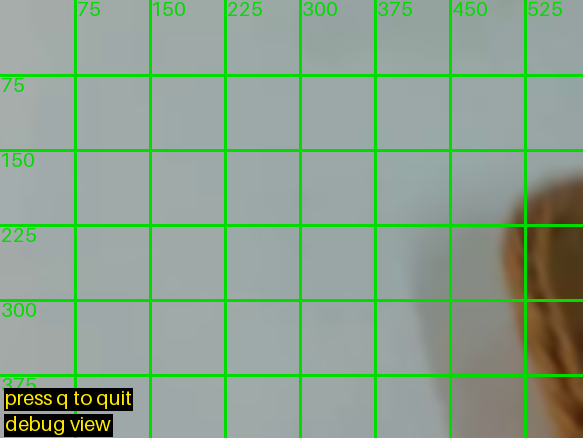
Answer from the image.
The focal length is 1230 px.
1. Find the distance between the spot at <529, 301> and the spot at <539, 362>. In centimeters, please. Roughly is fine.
The estimated distance from the spot at <539, 362> to the spot at <529, 301> is 2 cm.
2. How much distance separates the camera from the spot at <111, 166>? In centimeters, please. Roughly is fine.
In camera coordinates, the spot at <111, 166> has a depth of 52 cm.
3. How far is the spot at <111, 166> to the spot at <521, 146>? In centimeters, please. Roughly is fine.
The 3D distance between the spot at <111, 166> and the spot at <521, 146> comes to 18 cm.
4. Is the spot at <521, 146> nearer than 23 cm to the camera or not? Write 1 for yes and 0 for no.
0
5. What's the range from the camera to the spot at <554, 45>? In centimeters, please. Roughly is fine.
The spot at <554, 45> is at a depth of 58 cm.
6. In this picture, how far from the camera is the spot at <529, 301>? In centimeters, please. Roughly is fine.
The spot at <529, 301> lies at roughly 43 cm from the camera.
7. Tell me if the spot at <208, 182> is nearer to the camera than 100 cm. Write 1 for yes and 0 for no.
1
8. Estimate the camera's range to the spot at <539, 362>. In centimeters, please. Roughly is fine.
The z-distance from the camera to the spot at <539, 362> is 42 cm.
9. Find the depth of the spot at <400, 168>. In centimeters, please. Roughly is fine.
The camera is separated from the spot at <400, 168> by 53 cm.
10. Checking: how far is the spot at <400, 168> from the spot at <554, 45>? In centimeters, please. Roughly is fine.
The real-world distance between the spot at <400, 168> and the spot at <554, 45> is approximately 11 cm.
